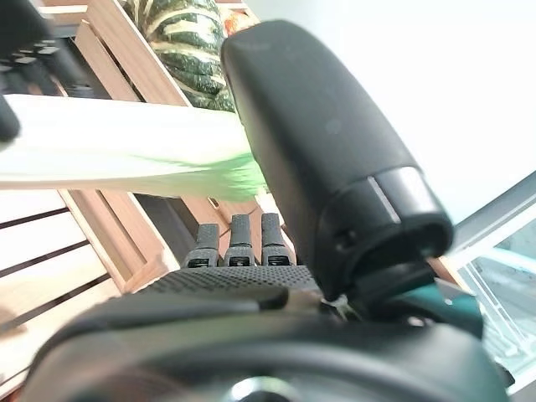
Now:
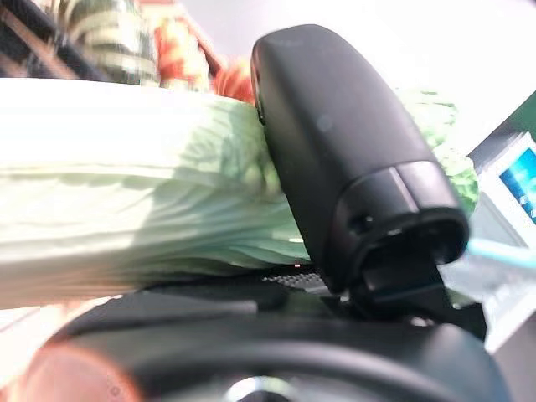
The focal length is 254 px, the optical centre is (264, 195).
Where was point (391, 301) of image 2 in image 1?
on the gripper
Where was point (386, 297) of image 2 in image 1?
on the gripper
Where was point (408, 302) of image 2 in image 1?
on the gripper
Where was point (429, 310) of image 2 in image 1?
on the gripper
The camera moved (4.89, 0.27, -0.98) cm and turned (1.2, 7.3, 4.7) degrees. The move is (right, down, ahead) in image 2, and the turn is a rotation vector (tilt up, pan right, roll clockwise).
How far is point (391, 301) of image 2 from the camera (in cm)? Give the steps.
Same point in image 1: it moves with the camera, so can't triangulate
Depth ~ 5.5 cm
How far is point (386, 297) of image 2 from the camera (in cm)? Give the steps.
Same point in image 1: it moves with the camera, so can't triangulate
Depth ~ 5.5 cm
